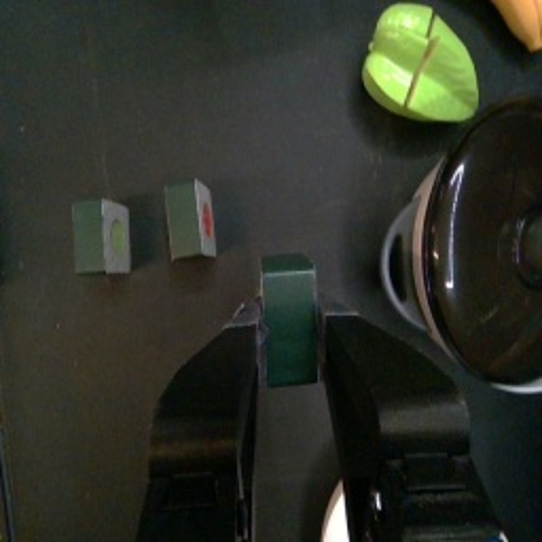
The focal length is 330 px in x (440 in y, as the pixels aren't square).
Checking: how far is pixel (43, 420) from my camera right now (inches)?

10.3

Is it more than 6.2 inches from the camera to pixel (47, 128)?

Yes

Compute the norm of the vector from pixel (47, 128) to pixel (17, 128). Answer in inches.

1.0

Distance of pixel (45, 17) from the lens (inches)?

10.8

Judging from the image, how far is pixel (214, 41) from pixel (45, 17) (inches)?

5.7

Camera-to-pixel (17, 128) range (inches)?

10.7

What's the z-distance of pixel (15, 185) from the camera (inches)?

10.6

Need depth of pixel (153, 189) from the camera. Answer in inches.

10.4

